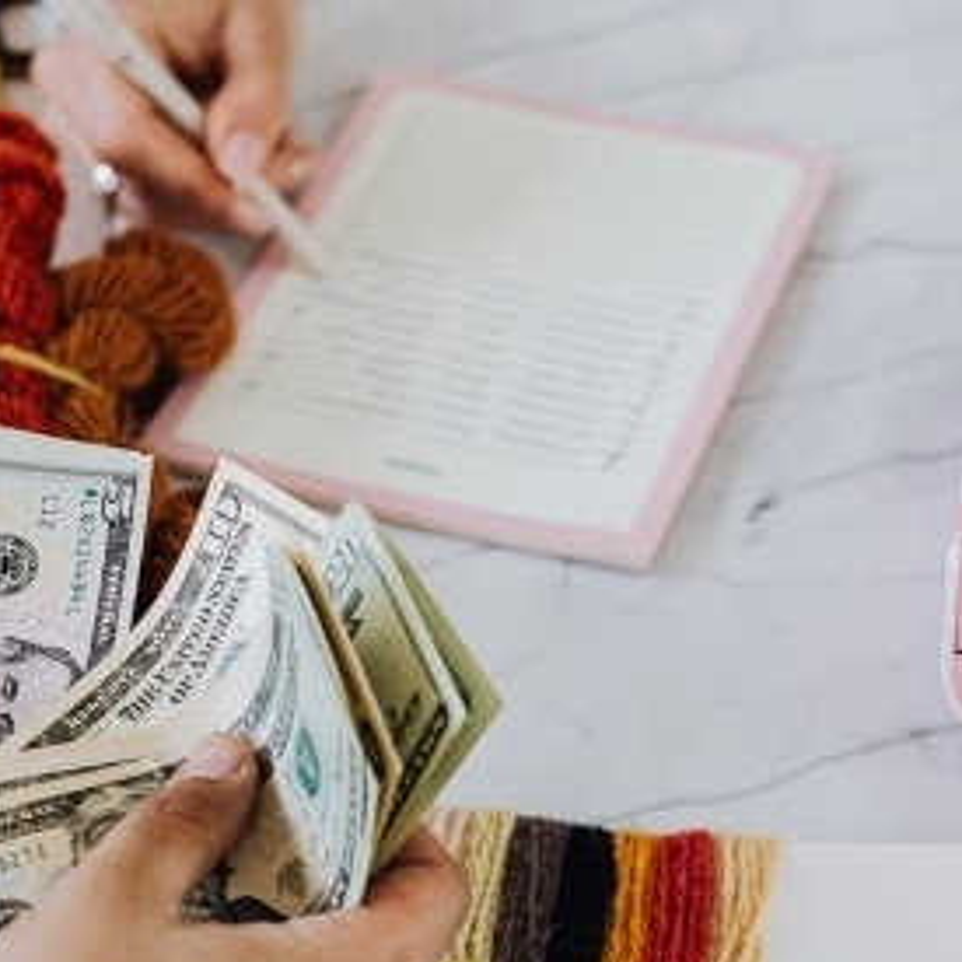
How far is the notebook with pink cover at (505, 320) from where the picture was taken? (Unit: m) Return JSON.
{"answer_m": 1.171}
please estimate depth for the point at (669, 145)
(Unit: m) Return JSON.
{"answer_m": 1.230}
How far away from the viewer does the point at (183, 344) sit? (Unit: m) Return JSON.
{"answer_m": 1.139}
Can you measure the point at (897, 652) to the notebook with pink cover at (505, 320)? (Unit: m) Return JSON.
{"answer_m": 0.163}
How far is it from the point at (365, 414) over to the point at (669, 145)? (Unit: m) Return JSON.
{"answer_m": 0.150}
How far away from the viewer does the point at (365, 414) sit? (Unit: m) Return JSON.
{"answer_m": 1.140}
